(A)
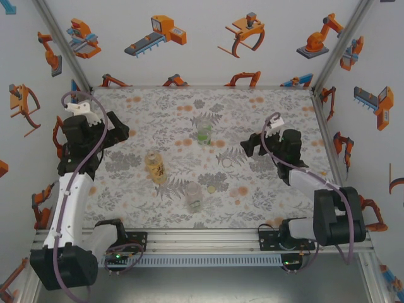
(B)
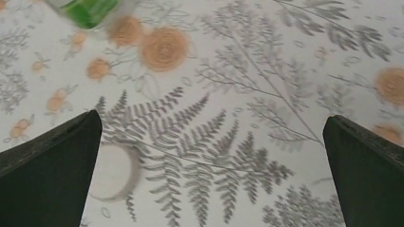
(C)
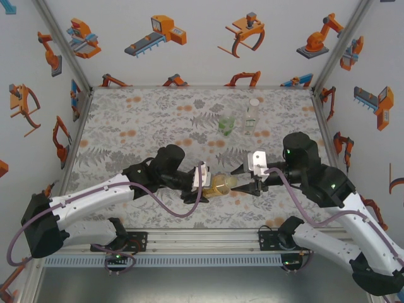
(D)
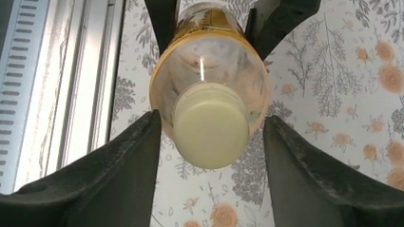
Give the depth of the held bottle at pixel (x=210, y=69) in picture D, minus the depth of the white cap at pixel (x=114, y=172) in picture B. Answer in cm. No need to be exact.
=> -10
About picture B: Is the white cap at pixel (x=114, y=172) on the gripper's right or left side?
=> left
